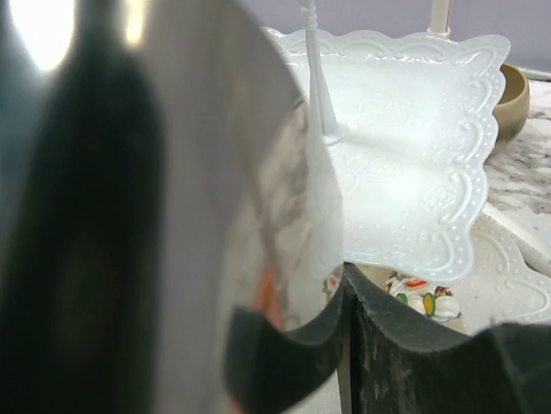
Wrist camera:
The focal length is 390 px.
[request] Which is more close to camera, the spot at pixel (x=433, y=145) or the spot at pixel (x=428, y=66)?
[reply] the spot at pixel (x=433, y=145)
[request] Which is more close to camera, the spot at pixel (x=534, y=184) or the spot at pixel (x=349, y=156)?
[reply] the spot at pixel (x=349, y=156)
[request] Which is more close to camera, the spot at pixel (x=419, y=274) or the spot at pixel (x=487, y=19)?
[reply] the spot at pixel (x=419, y=274)
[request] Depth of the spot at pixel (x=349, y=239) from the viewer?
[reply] roughly 144 mm
